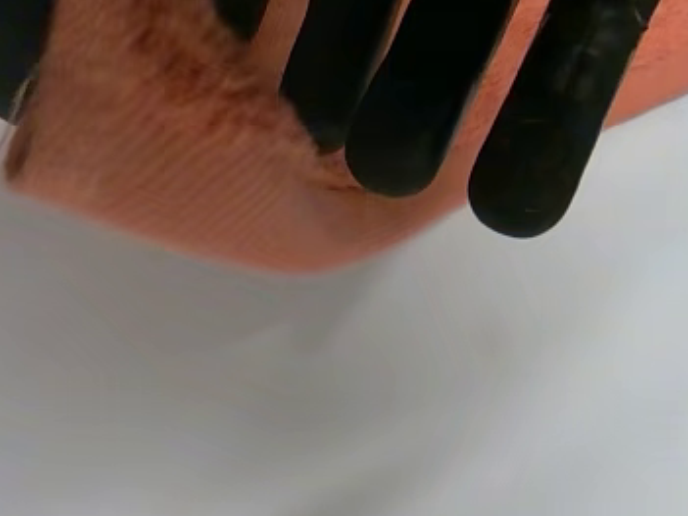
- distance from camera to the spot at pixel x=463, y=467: 21.8 centimetres.
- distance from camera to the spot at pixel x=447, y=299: 22.1 centimetres.
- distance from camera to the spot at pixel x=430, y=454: 21.4 centimetres.
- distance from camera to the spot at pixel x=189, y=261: 19.3 centimetres.
